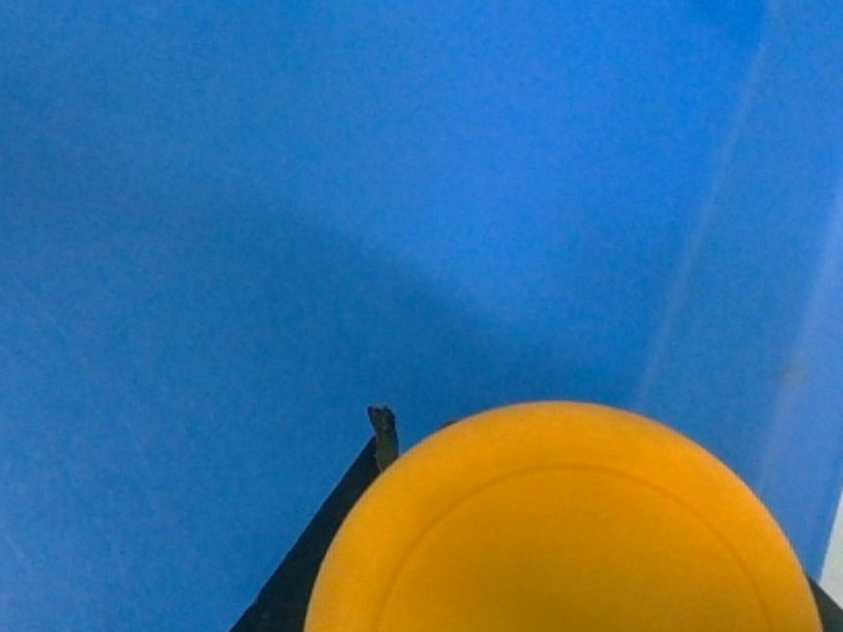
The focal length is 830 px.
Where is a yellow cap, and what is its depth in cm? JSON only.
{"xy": [571, 606], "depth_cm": 6.7}
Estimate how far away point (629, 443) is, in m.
0.07
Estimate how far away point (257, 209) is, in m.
0.14
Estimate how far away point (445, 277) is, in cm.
14.5
